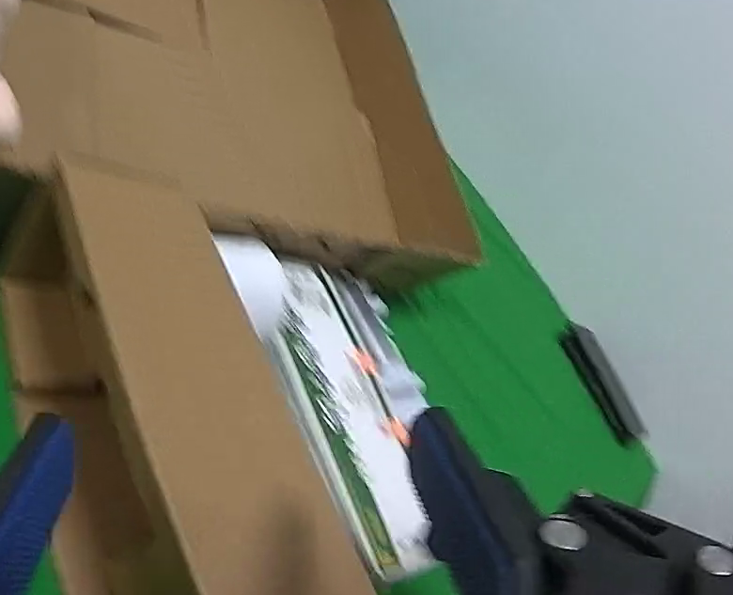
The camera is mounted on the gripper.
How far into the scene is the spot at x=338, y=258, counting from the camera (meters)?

0.356

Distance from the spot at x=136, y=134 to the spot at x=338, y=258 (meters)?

0.144

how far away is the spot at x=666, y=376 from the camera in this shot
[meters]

0.720

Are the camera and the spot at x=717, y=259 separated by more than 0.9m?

no

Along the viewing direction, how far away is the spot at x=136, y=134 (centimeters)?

31.5

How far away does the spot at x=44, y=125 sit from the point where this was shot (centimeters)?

26.3

